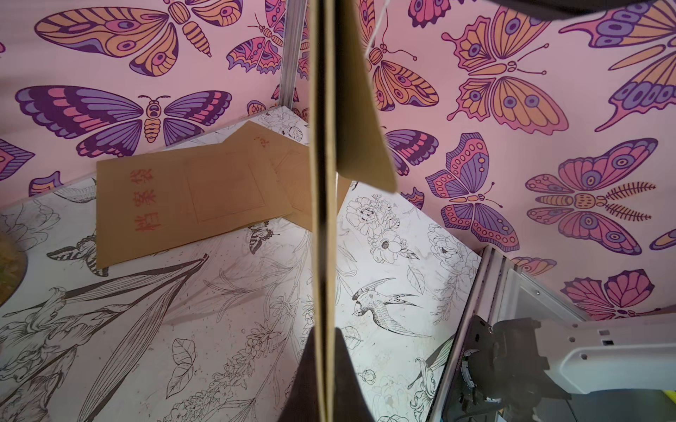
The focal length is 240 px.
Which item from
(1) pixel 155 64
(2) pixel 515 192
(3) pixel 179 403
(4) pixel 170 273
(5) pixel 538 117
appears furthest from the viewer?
(2) pixel 515 192

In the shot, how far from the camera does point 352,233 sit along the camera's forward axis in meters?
0.541

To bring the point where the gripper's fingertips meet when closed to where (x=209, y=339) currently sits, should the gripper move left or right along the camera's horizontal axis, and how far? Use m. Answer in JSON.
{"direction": "left", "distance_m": 0.177}

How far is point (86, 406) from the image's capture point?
11.30 inches

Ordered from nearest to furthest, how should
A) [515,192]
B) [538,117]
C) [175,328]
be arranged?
1. [175,328]
2. [538,117]
3. [515,192]

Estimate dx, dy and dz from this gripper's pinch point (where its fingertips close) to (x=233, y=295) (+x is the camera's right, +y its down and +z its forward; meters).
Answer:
(-0.158, 0.090, 0.307)

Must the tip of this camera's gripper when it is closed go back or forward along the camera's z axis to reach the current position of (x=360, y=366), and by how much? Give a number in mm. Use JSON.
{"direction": "forward", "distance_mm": 292}

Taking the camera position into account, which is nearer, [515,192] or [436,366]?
[436,366]

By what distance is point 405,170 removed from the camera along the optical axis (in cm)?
65.2

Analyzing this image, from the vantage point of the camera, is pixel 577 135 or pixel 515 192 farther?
pixel 515 192

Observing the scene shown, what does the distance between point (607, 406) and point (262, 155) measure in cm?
84.5

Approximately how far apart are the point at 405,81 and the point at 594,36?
0.965 feet

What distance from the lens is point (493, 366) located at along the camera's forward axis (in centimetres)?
34.2

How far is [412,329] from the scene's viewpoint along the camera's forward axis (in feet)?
1.455

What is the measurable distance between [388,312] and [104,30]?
0.666 meters

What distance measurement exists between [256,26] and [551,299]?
0.924m

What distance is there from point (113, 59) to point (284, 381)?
0.577m

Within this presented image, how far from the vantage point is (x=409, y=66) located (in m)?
0.531

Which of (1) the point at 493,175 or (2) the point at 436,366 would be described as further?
(1) the point at 493,175

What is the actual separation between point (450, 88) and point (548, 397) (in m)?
0.502

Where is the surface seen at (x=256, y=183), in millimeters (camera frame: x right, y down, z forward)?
(-163, -52, 550)

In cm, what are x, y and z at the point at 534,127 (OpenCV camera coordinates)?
(38.9, -13.8, 44.2)

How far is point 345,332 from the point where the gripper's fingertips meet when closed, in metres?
0.355

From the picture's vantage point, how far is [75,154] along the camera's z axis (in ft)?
1.463

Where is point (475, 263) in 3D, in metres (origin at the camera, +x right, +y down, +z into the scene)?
(0.360, 0.129, 0.573)

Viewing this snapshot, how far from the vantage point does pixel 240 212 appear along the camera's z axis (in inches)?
19.38

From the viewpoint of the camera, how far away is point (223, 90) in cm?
61.2
